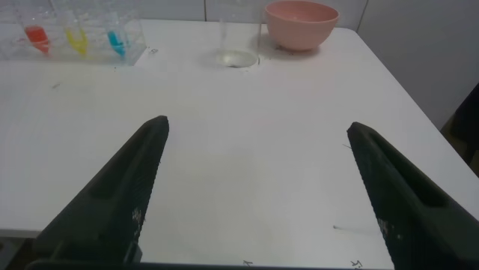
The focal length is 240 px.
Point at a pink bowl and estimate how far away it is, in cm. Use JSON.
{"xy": [300, 34], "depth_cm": 45.6}
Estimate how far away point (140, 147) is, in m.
0.10
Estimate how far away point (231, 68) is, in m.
0.46
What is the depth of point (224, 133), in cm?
32.5
